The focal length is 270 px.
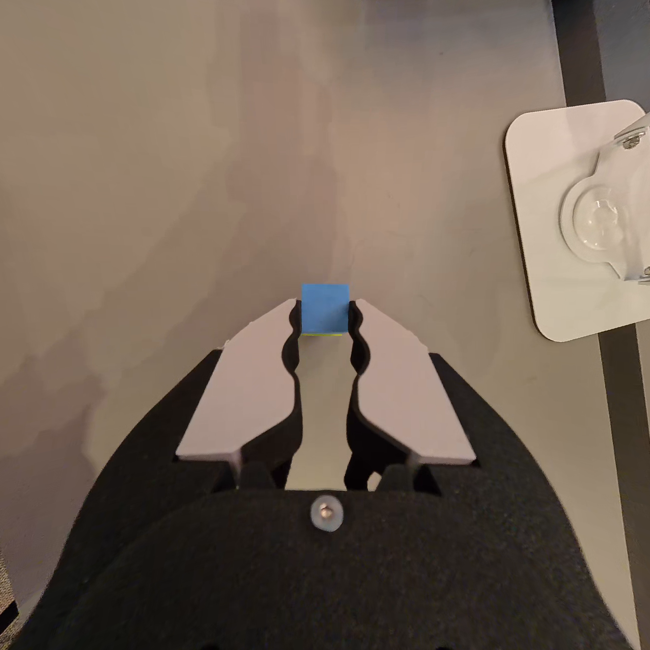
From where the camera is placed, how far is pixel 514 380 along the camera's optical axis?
27.6 centimetres

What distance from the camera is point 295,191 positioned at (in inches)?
9.49

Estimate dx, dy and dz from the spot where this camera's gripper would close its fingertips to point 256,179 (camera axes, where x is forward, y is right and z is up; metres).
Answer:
(0.093, -0.060, 0.115)

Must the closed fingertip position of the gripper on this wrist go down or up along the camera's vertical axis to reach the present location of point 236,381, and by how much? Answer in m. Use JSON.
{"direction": "down", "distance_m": 0.027}

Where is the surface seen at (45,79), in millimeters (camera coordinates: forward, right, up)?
(211, -216, 190)

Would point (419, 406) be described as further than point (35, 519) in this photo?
No

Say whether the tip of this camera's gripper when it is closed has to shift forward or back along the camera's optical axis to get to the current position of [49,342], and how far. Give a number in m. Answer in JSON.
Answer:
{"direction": "forward", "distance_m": 0.074}

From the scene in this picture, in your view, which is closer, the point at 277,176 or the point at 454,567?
the point at 454,567

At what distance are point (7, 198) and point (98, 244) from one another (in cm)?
7.0

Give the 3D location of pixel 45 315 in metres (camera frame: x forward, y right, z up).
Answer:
(0.216, -0.222, 0.008)

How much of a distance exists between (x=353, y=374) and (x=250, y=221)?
6.45 inches

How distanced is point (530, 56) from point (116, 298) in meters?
0.445

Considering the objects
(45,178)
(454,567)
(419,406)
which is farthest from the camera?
(45,178)

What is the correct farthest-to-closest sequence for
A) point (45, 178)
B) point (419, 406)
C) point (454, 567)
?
point (45, 178)
point (419, 406)
point (454, 567)

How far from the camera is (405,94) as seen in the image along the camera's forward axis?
9.90 inches

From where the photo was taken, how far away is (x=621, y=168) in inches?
10.91

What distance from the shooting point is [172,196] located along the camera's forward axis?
0.744 ft

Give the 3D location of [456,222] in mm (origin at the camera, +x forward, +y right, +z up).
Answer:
(263, 127, 99)

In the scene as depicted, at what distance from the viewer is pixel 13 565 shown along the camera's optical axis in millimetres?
217

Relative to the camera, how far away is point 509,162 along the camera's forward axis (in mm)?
263

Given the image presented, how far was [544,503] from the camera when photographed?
0.055 metres

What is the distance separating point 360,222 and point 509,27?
0.241 m

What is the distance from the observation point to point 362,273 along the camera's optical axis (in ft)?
0.825

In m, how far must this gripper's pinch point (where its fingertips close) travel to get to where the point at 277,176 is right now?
0.158

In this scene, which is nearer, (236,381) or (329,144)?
(236,381)

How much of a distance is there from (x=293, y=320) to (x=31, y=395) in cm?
24.9

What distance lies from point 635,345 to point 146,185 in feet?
1.660
